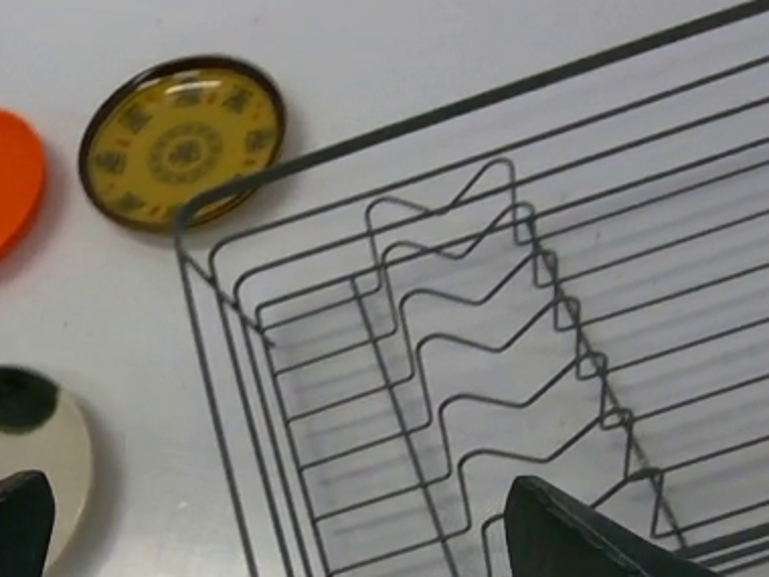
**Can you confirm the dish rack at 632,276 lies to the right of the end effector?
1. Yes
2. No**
1

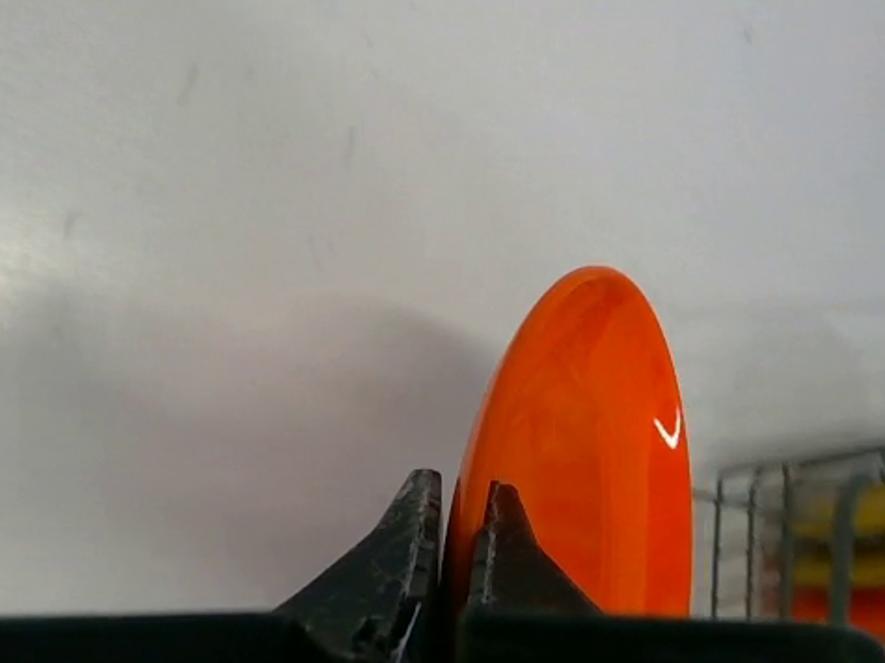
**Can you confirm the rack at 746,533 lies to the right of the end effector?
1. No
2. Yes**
2

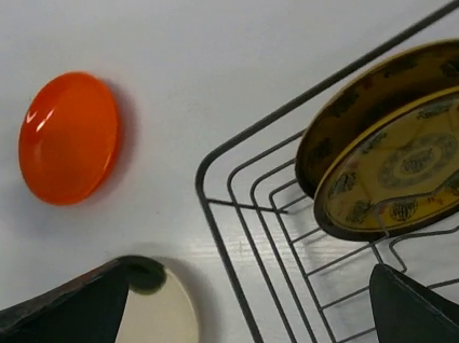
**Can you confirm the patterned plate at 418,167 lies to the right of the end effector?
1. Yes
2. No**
1

